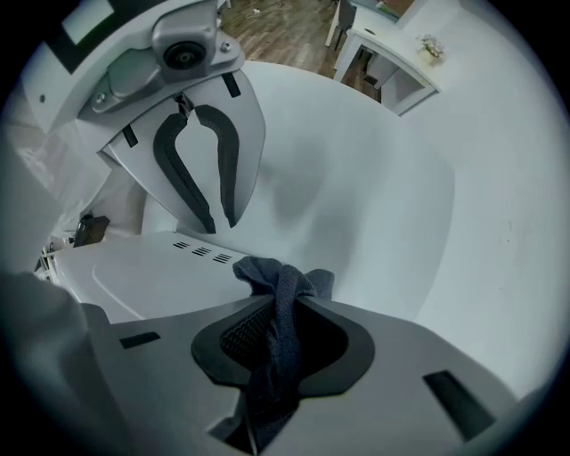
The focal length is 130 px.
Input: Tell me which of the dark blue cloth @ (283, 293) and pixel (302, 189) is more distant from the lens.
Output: pixel (302, 189)
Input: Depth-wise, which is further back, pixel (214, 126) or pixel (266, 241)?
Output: pixel (266, 241)
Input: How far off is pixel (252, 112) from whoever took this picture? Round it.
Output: roughly 7 centimeters
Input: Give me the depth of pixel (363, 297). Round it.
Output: roughly 33 centimeters
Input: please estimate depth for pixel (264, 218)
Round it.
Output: roughly 28 centimeters
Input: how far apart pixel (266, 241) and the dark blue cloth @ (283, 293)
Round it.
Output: roughly 19 centimeters
